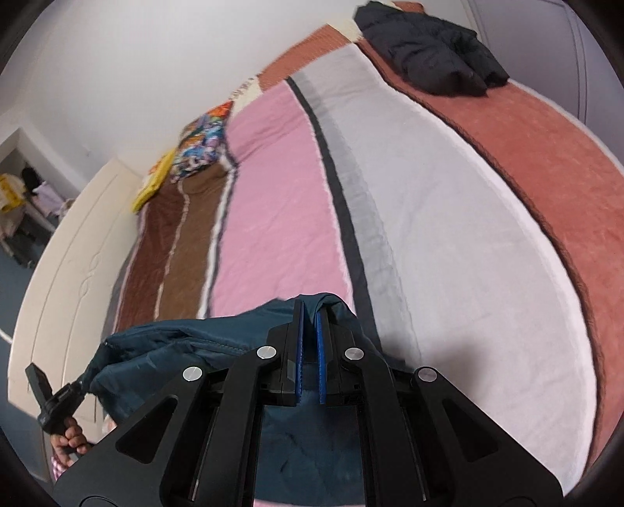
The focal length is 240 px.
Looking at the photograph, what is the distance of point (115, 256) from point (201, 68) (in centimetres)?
114.5

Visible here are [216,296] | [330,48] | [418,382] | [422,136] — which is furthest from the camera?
[330,48]

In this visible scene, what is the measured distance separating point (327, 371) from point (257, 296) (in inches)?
16.36

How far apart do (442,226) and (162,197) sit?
1.278 meters

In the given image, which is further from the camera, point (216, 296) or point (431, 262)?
point (216, 296)

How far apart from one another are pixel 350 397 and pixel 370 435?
2.0 cm

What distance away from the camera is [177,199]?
104.3cm

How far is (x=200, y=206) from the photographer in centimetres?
90.6

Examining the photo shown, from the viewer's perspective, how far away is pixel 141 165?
4.233 ft

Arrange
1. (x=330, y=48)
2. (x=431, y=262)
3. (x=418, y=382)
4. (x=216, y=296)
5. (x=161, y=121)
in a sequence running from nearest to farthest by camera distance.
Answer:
(x=418, y=382)
(x=431, y=262)
(x=216, y=296)
(x=330, y=48)
(x=161, y=121)

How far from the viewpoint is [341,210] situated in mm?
471

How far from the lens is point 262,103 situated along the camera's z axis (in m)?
0.826

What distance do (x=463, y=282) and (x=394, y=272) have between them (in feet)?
0.360

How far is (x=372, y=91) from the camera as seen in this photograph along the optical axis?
687 mm

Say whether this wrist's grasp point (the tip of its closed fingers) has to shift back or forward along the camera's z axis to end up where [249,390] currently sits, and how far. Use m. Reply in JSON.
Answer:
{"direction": "back", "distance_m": 0.069}

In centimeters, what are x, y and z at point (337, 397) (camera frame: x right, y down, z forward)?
(0.9, 4.7, 6.6)

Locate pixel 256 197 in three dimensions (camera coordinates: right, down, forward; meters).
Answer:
(-0.156, -0.160, 0.678)

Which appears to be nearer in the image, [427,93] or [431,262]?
[431,262]

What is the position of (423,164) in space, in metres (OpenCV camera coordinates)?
(0.230, -0.175, 0.416)

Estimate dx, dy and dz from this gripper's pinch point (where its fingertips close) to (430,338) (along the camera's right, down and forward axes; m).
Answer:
(0.161, 0.079, 0.145)

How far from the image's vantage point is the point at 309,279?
426 mm

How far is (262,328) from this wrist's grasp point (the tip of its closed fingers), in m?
0.051

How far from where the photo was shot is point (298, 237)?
0.493 m

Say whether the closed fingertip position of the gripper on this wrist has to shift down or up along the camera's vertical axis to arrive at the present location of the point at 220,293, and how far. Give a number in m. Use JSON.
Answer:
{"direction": "down", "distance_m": 0.062}

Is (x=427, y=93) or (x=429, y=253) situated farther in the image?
(x=427, y=93)

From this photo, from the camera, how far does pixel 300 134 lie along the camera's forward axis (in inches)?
29.90

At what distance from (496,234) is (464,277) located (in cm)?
9.1
